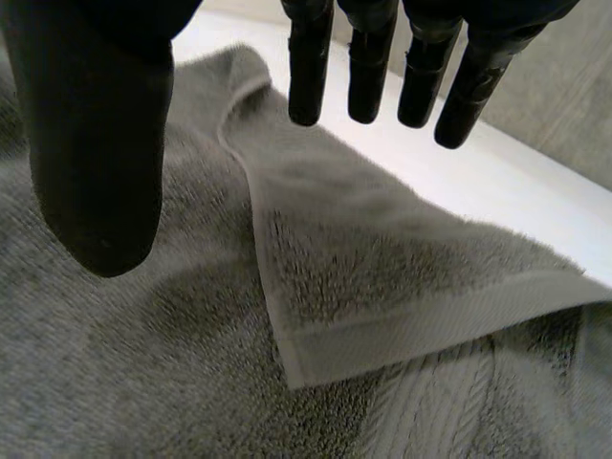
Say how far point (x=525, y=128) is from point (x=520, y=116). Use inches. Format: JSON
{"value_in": 0.9}
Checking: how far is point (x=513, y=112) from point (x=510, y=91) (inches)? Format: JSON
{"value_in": 1.4}
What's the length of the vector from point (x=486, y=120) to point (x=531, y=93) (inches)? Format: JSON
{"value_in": 3.0}
